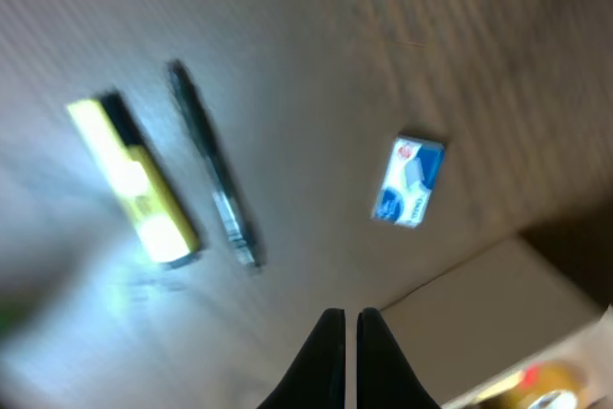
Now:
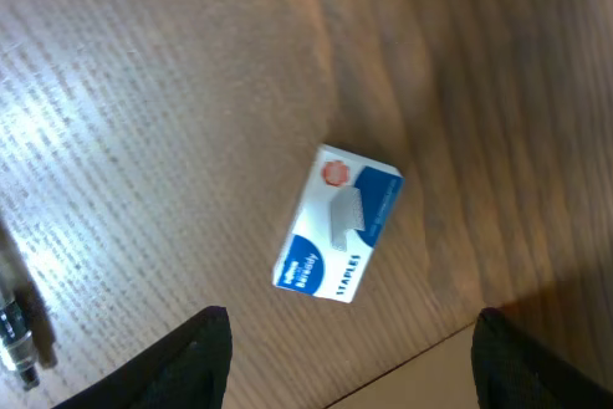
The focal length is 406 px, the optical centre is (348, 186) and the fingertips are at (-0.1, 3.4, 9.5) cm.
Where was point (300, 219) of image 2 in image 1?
[388, 178]
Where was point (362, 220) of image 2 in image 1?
[423, 176]
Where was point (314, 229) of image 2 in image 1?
[396, 183]
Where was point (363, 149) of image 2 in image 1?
[421, 136]
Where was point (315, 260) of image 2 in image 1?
[397, 201]
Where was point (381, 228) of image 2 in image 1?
[434, 179]
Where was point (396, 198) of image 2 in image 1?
[441, 162]
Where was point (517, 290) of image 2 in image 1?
[533, 216]
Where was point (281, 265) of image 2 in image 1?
[378, 205]
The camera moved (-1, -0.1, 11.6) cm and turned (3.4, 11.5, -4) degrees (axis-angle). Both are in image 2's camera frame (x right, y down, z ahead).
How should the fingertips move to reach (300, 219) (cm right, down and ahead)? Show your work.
In image 1: (388, 178)
Lens distortion: small
Corrected for the turn = (388, 178) rotated by (-3.4, -11.5, 4) degrees = (306, 202)
Disparity in y = 202 - 219 = -17 px
Pixels from centre = 202 - 186 = 16 px
Depth = (focal length * move down - pixels from centre * move ahead) / disparity = (406 * (-0.1) - 16 * 11.6) / (-17) = (-40.6 - 185.6) / (-17) = -226.2 / (-17) = 13.3 cm
Right of the camera = (x - centre x) * depth / focal length = (300 - 348) * 13.3 / 406 = -1.6 cm
Down from the camera = (y - centre y) * depth / focal length = (219 - 186) * 13.3 / 406 = 1.1 cm
From the fingertips = (right, down, depth) - fingertips = (-1.6, 1.1, 13.3) - (-0.1, 3.4, 9.5) = (-1.5, -2.3, 3.8) cm
Between the fingers? no
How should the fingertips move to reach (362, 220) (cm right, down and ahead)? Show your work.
In image 1: (423, 176)
Lens distortion: small
Corrected for the turn = (423, 176) rotated by (-3.4, -11.5, 4) degrees = (340, 202)
Disparity in x = 340 - 362 = -22 px
Pixels from centre = 340 - 348 = -8 px
Depth = (focal length * move right - pixels from centre * move ahead) / disparity = (406 * (-1) - (-8) * 11.6) / (-22) = (-406 - (-92.8)) / (-22) = -313.2 / (-22) = 14.2 cm
Right of the camera = (x - centre x) * depth / focal length = (362 - 348) * 14.2 / 406 = 0.5 cm
Down from the camera = (y - centre y) * depth / focal length = (220 - 186) * 14.2 / 406 = 1.2 cm
From the fingertips = (right, down, depth) - fingertips = (0.5, 1.2, 14.2) - (-0.1, 3.4, 9.5) = (0.6, -2.2, 4.7) cm
Between the fingers? no
